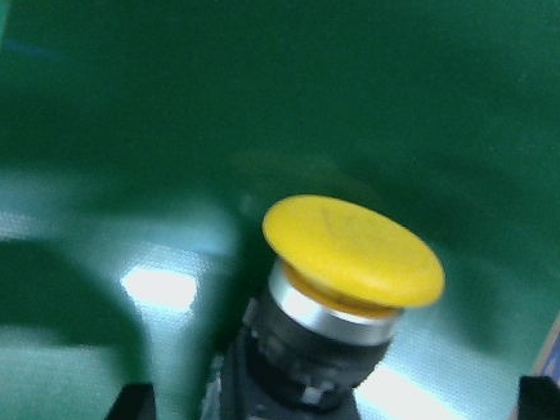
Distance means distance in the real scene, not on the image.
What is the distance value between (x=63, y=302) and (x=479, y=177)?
0.337 feet

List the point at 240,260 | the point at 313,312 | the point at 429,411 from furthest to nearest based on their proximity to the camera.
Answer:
1. the point at 429,411
2. the point at 240,260
3. the point at 313,312

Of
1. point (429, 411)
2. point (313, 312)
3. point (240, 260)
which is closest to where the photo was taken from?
point (313, 312)

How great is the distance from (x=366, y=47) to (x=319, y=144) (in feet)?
0.08

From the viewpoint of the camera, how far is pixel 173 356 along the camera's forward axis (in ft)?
0.48

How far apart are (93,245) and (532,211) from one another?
0.11 meters

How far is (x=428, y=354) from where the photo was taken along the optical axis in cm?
15.8

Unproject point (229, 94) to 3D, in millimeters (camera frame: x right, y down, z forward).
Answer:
(-11, -25, 131)

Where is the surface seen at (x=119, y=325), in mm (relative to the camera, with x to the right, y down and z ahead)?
(-38, 27, 143)

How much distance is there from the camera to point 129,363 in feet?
0.48

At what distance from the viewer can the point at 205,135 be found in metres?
0.13

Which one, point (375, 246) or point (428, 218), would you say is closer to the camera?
point (375, 246)

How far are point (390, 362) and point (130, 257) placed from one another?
72 mm

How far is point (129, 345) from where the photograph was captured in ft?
0.48

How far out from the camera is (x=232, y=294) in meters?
0.14

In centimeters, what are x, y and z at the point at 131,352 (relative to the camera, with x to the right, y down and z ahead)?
(-3.5, 3.4, 14.6)

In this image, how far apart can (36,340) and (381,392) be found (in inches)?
3.41

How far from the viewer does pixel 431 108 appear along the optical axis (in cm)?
13.9

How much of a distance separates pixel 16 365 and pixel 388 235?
3.58 inches

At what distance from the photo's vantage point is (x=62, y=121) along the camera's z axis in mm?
127

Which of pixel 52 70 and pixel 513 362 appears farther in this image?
pixel 513 362

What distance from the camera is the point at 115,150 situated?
0.13 metres

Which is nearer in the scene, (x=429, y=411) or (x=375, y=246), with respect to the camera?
(x=375, y=246)
